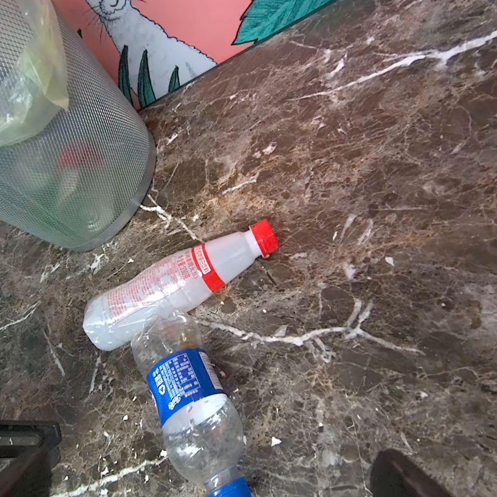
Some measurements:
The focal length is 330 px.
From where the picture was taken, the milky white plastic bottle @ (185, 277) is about 0.300 meters away.
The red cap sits 0.296 meters from the camera.
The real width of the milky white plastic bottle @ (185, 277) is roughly 0.052 meters.
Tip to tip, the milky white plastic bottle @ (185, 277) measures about 0.201 meters.
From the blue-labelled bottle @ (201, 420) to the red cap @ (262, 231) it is 0.159 meters.
